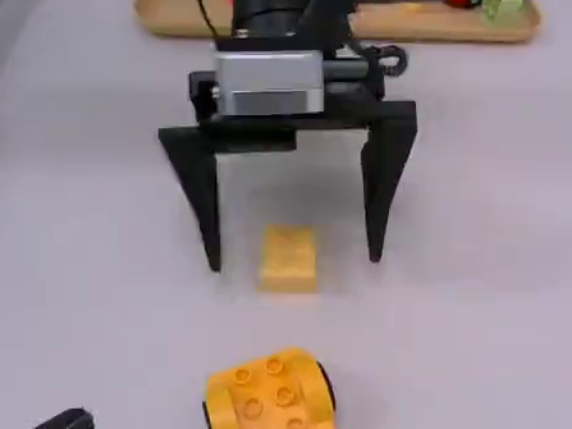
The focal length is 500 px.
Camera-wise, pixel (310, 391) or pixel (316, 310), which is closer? pixel (310, 391)
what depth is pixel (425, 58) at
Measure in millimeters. 446 millimetres
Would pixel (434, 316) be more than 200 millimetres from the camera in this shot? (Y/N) Y
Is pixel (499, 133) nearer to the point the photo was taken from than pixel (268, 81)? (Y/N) N
